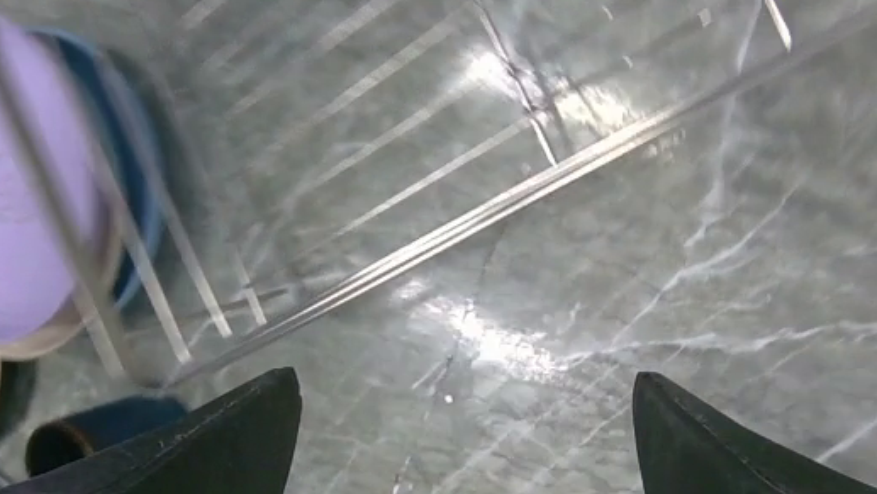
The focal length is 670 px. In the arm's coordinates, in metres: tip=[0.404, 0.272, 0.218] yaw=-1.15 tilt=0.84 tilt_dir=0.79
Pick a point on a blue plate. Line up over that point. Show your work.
Blue plate: pixel (78, 53)
Where the gripper would land: (629, 300)
Gap right in the image: about -0.321 m
Gap up in the image: about 0.142 m
Image right, in the arm's axes = (cos(yaw), sin(yaw)) = (cos(-1.15), sin(-1.15)) = (0.408, -0.913)
Image up, in the arm's axes = (-sin(yaw), cos(yaw)) = (0.913, 0.408)
Move = gap right * image right + gap up * image up = -0.321 * (0.408, -0.913) + 0.142 * (0.913, 0.408) = (-0.001, 0.351) m
Goal = tip + move = (0.404, 0.272) + (-0.001, 0.351) = (0.403, 0.623) m
Length of the move = sqrt((-0.001)^2 + 0.351^2) = 0.351 m
Lined up to begin with (within 0.02 m)? 0.351 >= 0.02, so no
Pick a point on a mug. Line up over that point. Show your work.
Mug: pixel (72, 438)
Where the gripper would land: (629, 300)
Gap right in the image: about -0.325 m
Gap up in the image: about -0.090 m
Image right, in the arm's axes = (cos(yaw), sin(yaw)) = (cos(-1.15), sin(-1.15)) = (0.408, -0.913)
Image up, in the arm's axes = (-sin(yaw), cos(yaw)) = (0.913, 0.408)
Move = gap right * image right + gap up * image up = -0.325 * (0.408, -0.913) + (-0.090) * (0.913, 0.408) = (-0.215, 0.260) m
Goal = tip + move = (0.404, 0.272) + (-0.215, 0.260) = (0.189, 0.532) m
Length of the move = sqrt((-0.215)^2 + 0.260^2) = 0.337 m
Lined up to begin with (within 0.02 m)? 0.337 >= 0.02, so no
